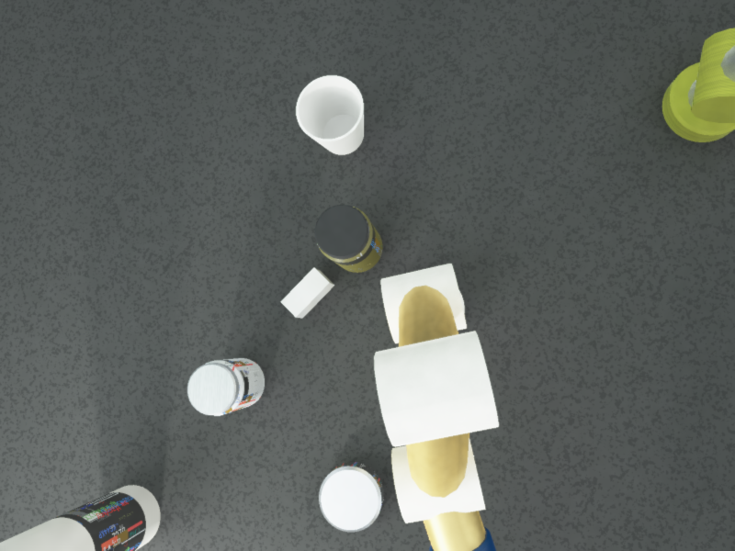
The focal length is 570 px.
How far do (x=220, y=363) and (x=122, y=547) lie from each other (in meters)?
0.267

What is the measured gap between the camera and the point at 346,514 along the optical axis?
758 millimetres

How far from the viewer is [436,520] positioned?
22.66 inches

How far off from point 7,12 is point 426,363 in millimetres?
979

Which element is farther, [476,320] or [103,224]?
[103,224]

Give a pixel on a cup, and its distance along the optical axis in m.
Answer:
(333, 114), 0.846 m

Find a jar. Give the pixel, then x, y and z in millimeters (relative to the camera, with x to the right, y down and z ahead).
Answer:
(225, 386), at (-178, 139, 718)

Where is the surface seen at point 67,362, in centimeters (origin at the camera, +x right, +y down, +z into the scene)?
(-45.9, 13.3, 87.5)

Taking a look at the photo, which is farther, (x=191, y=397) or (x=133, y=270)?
(x=133, y=270)

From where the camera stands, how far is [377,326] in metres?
0.814

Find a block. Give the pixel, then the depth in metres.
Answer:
[307,293], 0.795 metres

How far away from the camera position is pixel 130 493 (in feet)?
2.636

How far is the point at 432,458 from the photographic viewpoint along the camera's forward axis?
19.31 inches

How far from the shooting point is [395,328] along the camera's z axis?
0.625 m

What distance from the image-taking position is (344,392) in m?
0.811

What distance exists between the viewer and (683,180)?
2.552 ft

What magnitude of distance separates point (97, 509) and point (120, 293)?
30.9 centimetres

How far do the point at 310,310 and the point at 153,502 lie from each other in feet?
1.167

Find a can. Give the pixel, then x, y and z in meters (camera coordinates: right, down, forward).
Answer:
(351,497), at (-0.021, 0.295, 0.759)

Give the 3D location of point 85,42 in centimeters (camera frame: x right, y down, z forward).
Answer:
(-45.9, -37.9, 93.1)

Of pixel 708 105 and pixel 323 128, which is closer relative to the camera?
pixel 708 105
